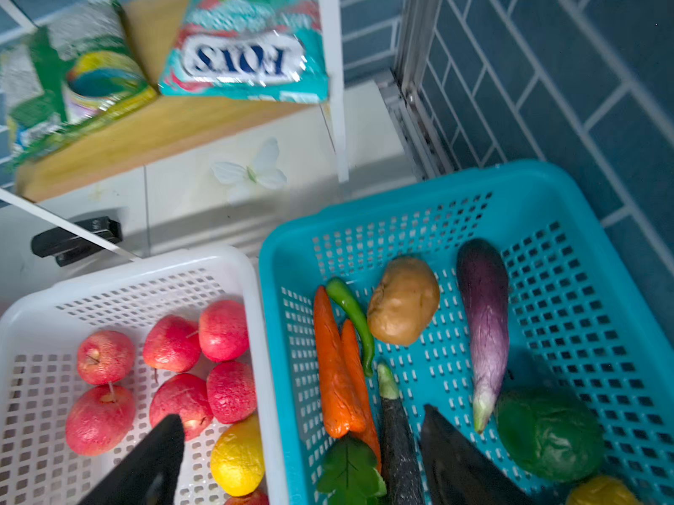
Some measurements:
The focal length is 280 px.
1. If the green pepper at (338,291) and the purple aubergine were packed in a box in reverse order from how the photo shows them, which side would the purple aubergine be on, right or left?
Left
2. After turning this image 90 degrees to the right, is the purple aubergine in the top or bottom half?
Bottom
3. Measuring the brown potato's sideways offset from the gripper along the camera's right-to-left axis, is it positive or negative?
Negative
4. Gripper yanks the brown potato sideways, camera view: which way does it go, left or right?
Left
